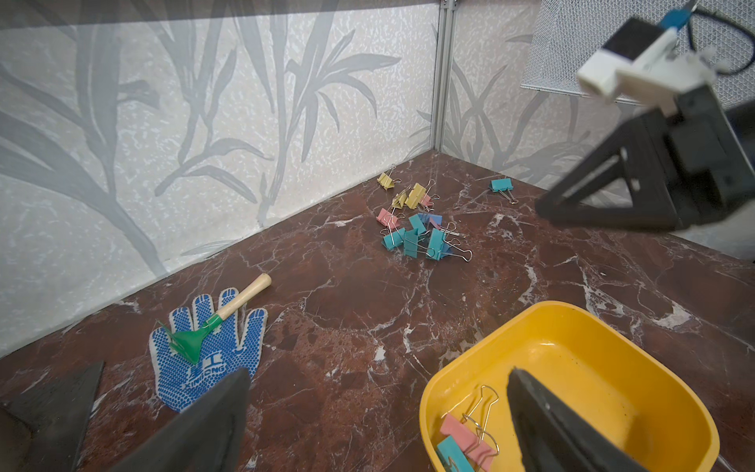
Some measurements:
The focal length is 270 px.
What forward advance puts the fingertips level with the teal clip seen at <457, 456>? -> 2.9 inches
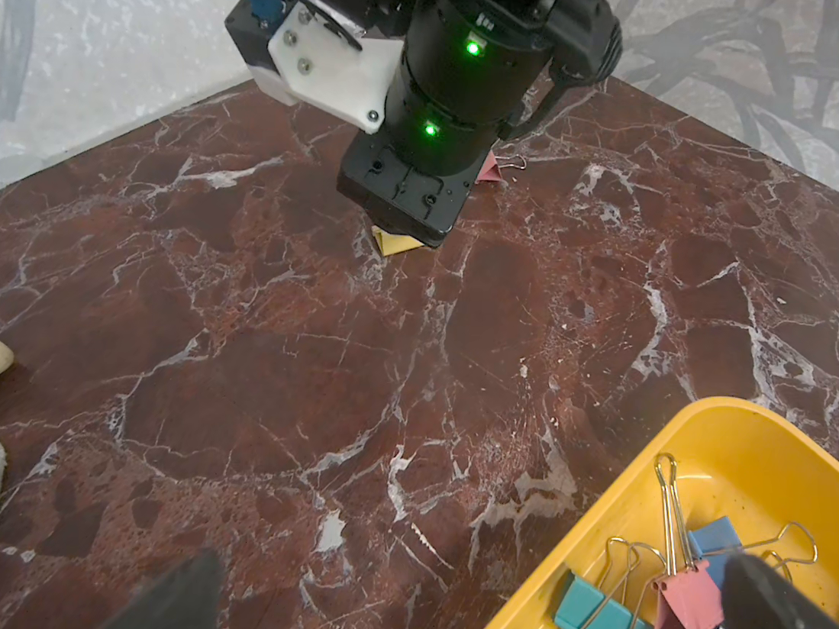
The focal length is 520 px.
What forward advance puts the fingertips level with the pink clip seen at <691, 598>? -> 3.8 inches
